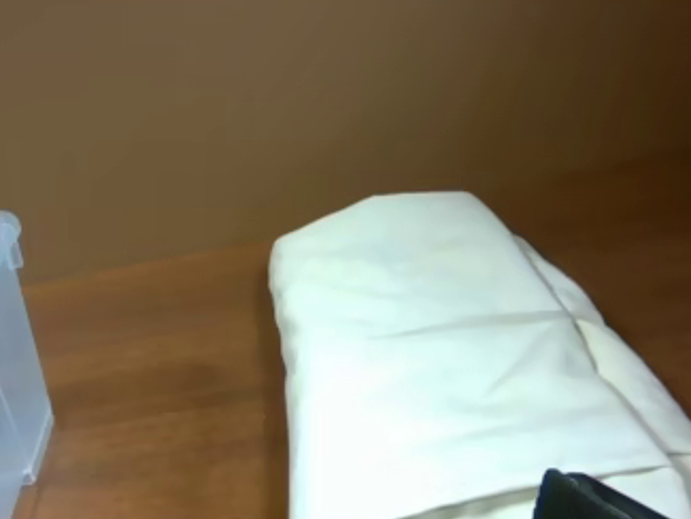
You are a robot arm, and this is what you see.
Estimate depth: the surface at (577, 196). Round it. 62 centimeters
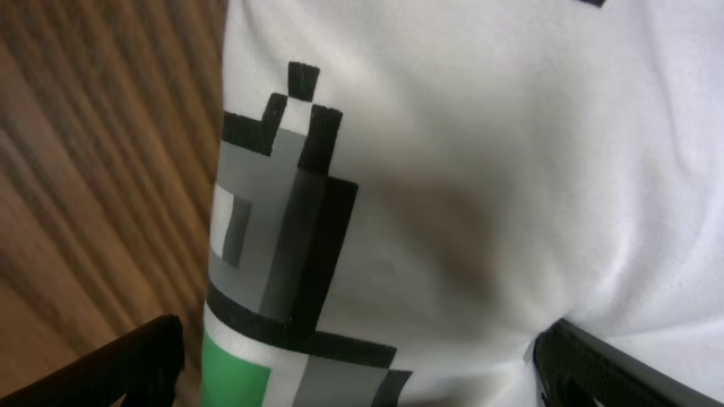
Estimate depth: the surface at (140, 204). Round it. 10 centimeters
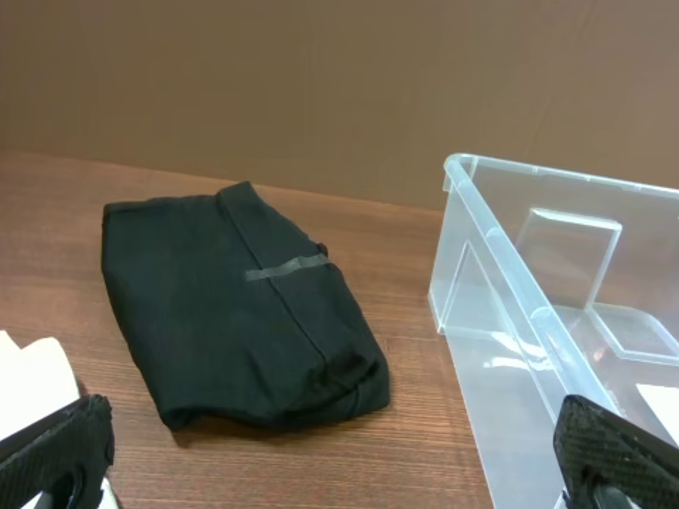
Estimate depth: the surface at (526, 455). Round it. 24 centimeters
